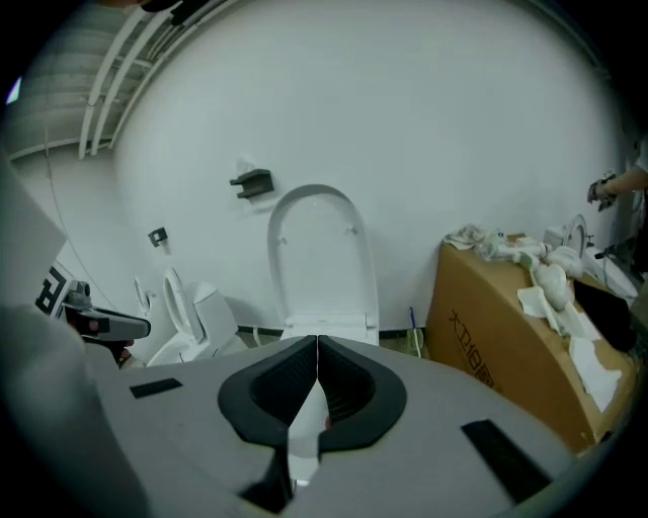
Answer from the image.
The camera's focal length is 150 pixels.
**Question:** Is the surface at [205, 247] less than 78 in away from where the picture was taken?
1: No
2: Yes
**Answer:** 2

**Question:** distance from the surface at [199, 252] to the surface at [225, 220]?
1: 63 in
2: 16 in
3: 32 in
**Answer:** 2

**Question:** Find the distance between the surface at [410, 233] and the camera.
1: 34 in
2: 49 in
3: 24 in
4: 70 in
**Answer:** 3

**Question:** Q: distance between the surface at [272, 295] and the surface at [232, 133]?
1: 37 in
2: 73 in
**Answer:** 1

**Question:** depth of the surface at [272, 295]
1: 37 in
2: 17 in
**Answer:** 1

